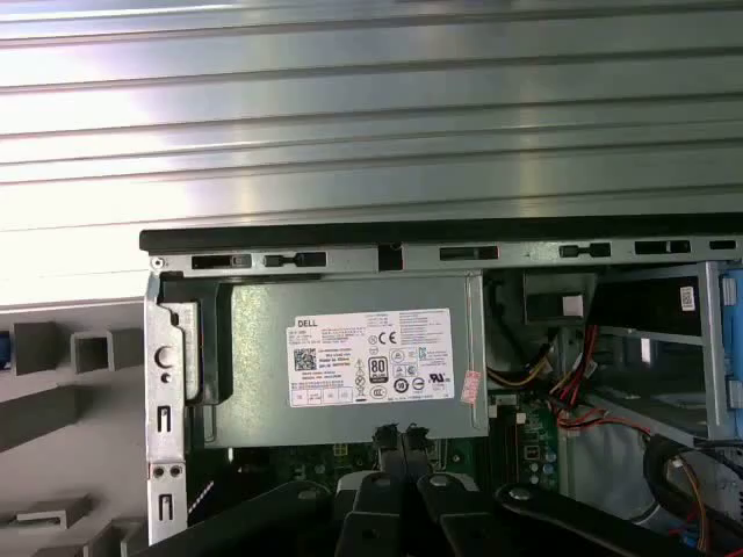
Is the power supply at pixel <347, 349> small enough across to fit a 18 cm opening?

Yes.

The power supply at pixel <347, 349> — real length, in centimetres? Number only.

11.8

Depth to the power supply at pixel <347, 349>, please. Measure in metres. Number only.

0.216

